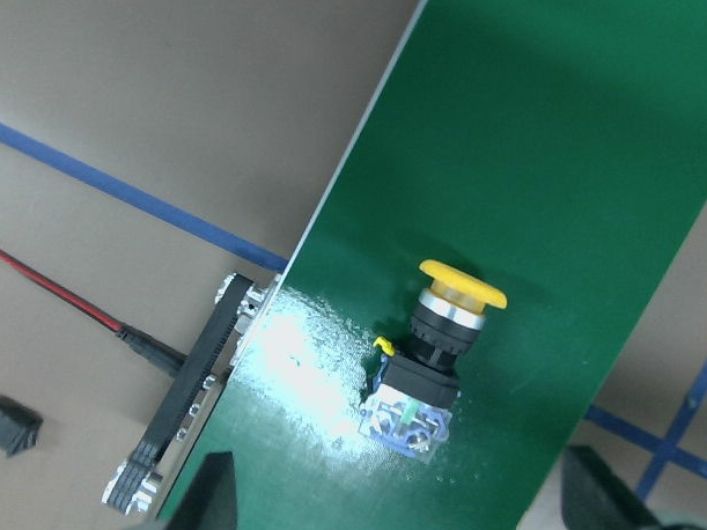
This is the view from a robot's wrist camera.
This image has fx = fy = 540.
how far away is pixel (125, 35) from the camera in this shot
Answer: 30.7 cm.
how far away is pixel (287, 471) from the camera in this shot
Answer: 25.2 cm.
how far away is pixel (654, 370) from the camera in this shot
Answer: 32.1 cm.
how far away is pixel (495, 454) from the camera in this shot
Answer: 25.1 cm.
